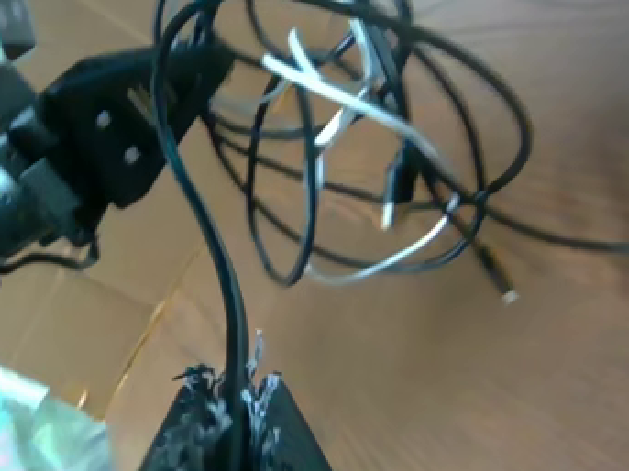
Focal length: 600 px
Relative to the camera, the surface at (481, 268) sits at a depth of 43.7 cm.
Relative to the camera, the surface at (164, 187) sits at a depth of 97.7 cm.
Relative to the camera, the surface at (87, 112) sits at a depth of 25.6 cm.
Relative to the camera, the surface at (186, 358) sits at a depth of 80.1 cm.
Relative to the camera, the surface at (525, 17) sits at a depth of 54.9 cm.
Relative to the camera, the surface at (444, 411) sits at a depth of 39.8 cm.
